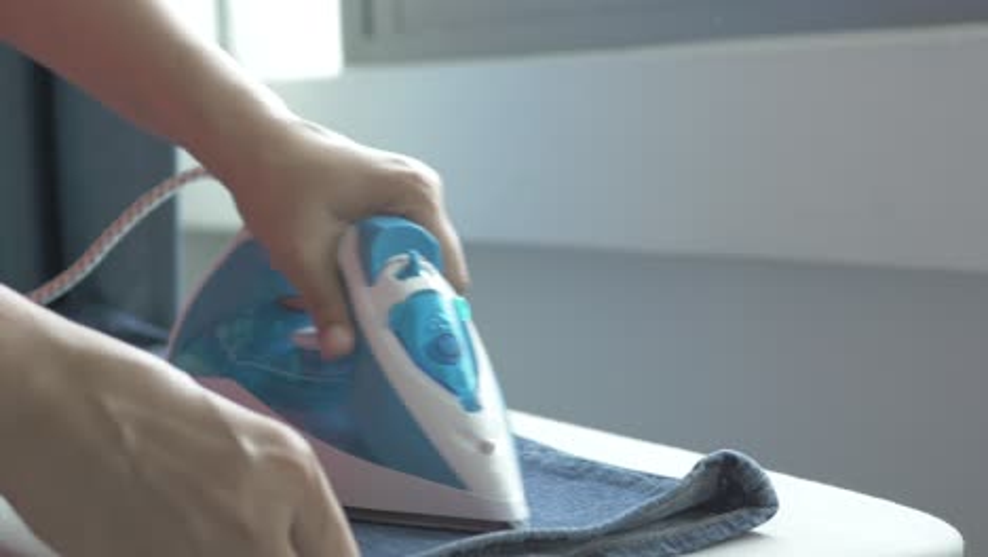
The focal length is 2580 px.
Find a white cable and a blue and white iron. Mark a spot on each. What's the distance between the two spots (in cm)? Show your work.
White cable: at (115, 237), depth ≈ 143.8 cm
Blue and white iron: at (368, 395), depth ≈ 117.1 cm
Offset in the image plane ≈ 17.2 cm
Depth offset = 143.8 - 117.1 = 26.7 cm
Straight-line distance = √(offset in the image plane² + depth offset²) = √(17.2² + 26.7²) = 31.8 cm
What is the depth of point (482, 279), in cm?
181.2
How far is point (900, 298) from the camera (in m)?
1.482
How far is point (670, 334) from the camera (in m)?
1.640
